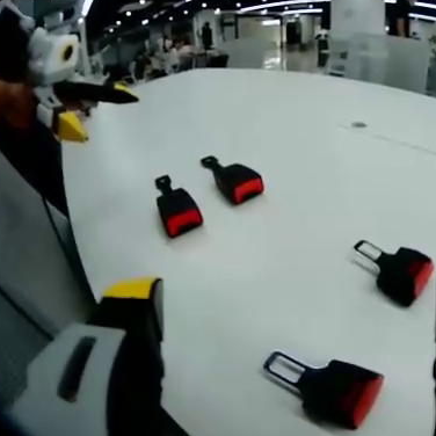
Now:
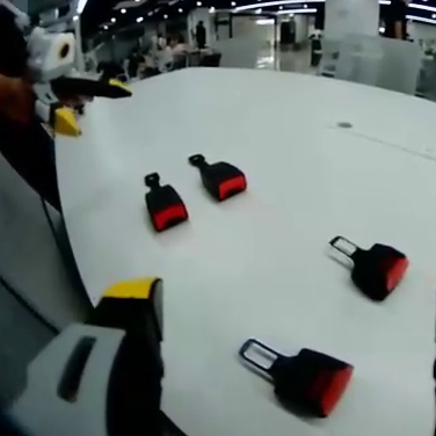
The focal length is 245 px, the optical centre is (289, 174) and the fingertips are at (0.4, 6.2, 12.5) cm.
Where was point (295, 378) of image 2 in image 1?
[325, 392]
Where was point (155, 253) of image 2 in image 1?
[169, 260]
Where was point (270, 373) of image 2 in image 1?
[298, 387]
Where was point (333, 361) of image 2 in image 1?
[364, 371]
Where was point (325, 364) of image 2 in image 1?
[356, 375]
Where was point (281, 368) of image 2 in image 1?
[309, 381]
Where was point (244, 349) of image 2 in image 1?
[269, 362]
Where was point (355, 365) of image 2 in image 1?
[385, 375]
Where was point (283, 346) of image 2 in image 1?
[309, 356]
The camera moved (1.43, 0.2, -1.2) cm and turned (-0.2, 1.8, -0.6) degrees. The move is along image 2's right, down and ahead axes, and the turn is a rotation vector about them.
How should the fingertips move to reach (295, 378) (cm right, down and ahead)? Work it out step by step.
In image 1: (325, 392)
Lens distortion: too large to triangulate
Depth by eye ≈ 13.0 cm
Right of the camera ≈ 0.5 cm
Down from the camera ≈ 14.6 cm
From the fingertips = (right, down, depth) − fingertips = (0.5, 14.6, 13.0) − (0.4, 6.2, 12.5) = (0.1, 8.4, 0.5) cm
Would the fingertips close on that exact spot? no
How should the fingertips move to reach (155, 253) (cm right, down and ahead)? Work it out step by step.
In image 1: (169, 260)
Lens distortion: too large to triangulate
Depth by eye ≈ 25.2 cm
Right of the camera ≈ -16.0 cm
Down from the camera ≈ 9.5 cm
From the fingertips = (right, down, depth) − fingertips = (-16.0, 9.5, 25.2) − (0.4, 6.2, 12.5) = (-16.4, 3.3, 12.7) cm
Would the fingertips close on that exact spot? no
